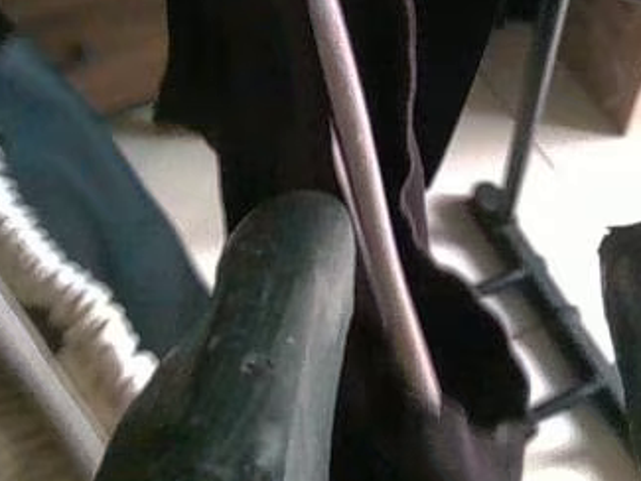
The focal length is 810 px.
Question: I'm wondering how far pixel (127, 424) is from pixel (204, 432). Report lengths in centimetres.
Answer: 0.9

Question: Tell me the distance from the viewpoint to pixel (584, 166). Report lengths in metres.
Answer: 0.981

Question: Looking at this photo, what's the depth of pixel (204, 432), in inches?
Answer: 2.4

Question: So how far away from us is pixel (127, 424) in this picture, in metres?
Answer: 0.068

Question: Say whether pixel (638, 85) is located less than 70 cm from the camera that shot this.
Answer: no

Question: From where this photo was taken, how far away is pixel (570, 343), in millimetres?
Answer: 843

